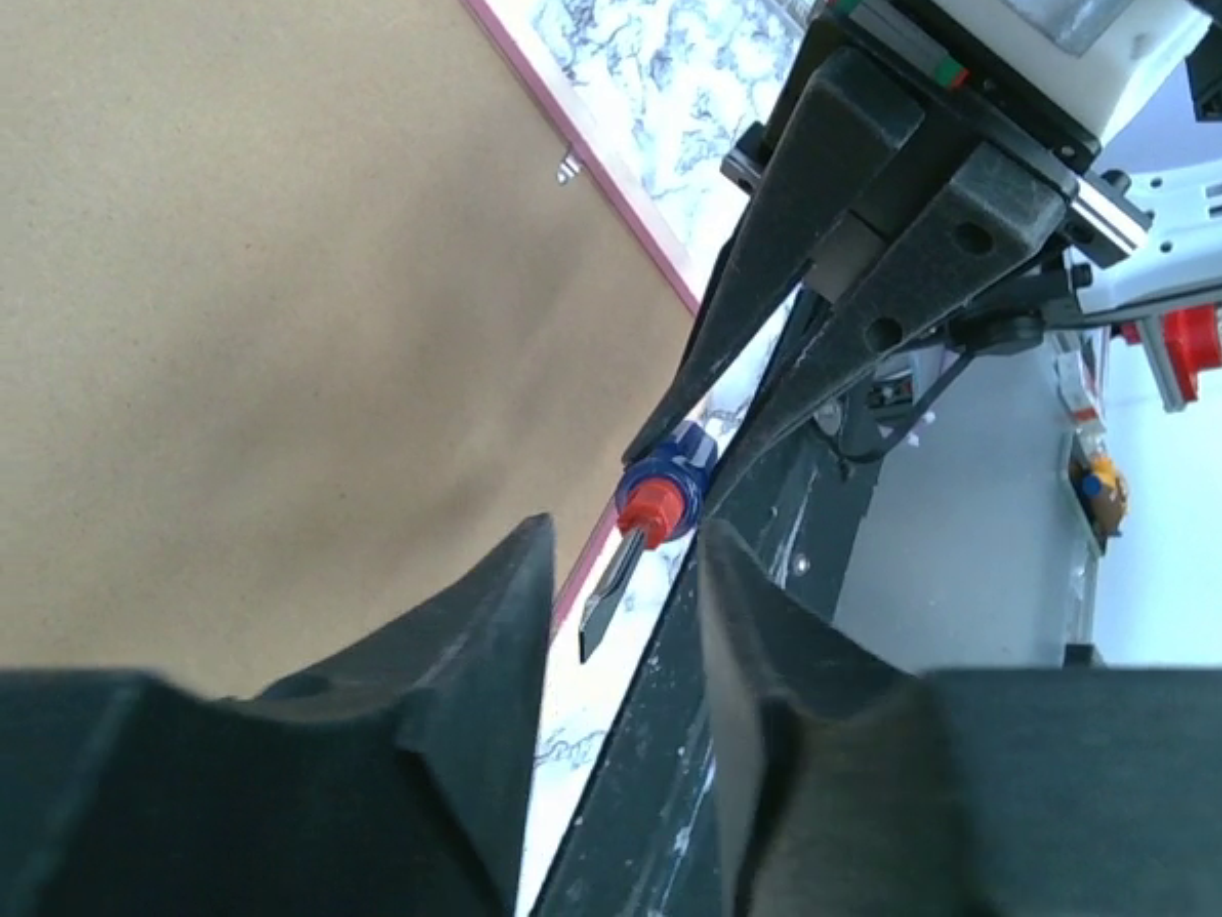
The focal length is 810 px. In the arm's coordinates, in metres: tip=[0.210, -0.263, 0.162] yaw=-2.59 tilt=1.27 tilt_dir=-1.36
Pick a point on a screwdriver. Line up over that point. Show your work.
Screwdriver: at (663, 487)
Spot straight below the gripper: (301, 576)
Offset right in the image ≈ 0.031 m
Offset up in the image ≈ 0.016 m
Image right, in the arm's axes = (cos(yaw), sin(yaw)) = (cos(-2.59), sin(-2.59)) = (-0.852, -0.524)
Image up, in the arm's axes = (-sin(yaw), cos(yaw)) = (0.524, -0.852)
Move = offset right × image right + offset up × image up = 0.031 × (-0.852, -0.524) + 0.016 × (0.524, -0.852) = (-0.018, -0.030) m
Target = tip + move = (0.210, -0.263) + (-0.018, -0.030) = (0.192, -0.293) m
Distance to move = √((-0.018)² + (-0.030)²) = 0.035 m
Already lined up (within 0.02 m)? 0.035 ≥ 0.02, so no
